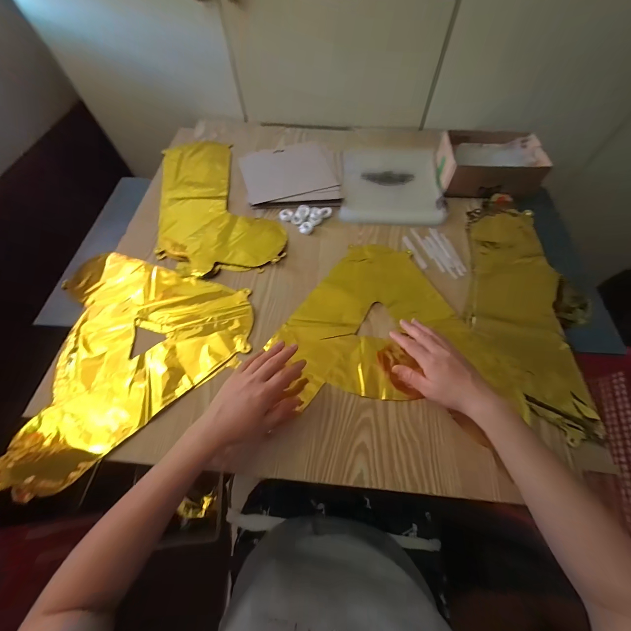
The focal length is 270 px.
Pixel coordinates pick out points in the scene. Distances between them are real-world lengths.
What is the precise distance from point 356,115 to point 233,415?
2.424ft

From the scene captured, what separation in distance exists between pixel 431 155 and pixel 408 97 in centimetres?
14.9

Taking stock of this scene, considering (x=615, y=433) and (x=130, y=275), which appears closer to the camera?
(x=130, y=275)

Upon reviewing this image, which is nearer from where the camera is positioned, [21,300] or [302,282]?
[302,282]

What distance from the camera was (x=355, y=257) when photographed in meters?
0.519

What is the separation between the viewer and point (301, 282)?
1.619ft

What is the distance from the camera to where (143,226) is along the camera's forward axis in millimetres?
563

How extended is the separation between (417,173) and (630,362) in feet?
2.525

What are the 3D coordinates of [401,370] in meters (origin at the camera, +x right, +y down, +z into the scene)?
(0.119, 0.076, 0.379)

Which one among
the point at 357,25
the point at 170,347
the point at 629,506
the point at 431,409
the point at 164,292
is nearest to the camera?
the point at 431,409

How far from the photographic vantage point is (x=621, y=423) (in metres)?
0.726

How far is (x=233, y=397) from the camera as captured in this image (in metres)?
0.327

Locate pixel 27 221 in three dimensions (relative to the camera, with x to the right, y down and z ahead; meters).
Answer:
(-0.888, -0.291, 0.842)

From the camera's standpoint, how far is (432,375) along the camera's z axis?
353mm

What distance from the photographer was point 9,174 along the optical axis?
766 mm

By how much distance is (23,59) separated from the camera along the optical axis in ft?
2.631

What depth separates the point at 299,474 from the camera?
34.9 cm

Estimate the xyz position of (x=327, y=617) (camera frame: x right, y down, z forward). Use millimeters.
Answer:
(11, 277, 250)

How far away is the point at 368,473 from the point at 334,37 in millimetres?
812

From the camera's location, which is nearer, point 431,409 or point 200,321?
point 431,409

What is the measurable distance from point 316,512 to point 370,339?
12.39 inches

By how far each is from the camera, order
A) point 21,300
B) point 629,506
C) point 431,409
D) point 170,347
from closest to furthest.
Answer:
point 431,409 < point 170,347 < point 629,506 < point 21,300

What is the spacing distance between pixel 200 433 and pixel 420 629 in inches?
10.87
